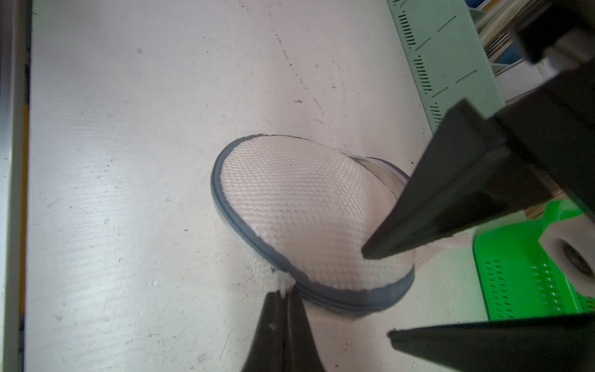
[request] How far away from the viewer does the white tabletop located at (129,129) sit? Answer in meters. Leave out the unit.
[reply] 0.175
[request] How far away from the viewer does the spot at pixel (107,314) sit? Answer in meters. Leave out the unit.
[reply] 0.147
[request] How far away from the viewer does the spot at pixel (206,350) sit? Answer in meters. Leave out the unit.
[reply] 0.165
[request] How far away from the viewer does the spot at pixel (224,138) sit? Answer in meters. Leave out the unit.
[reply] 0.205
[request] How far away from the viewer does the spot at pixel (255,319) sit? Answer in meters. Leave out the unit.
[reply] 0.183
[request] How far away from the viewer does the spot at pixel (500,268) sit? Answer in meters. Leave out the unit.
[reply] 0.285
